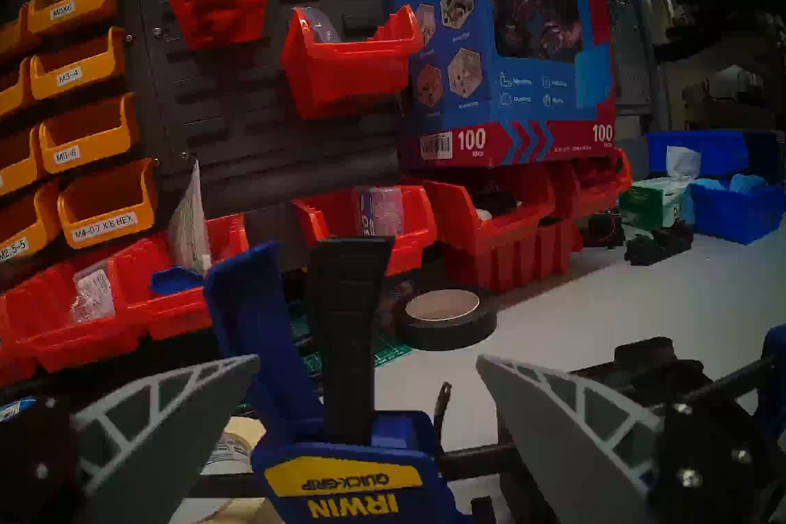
1. If the camera pans steadily, which direction, left or right, makes the tissue box near 513,69 drop out of view soonest?
left
2. With sorted(objs, key=lambda o: o.x), would the tissue box near 513,69 appear before or after a detection at the image's centre column?
after
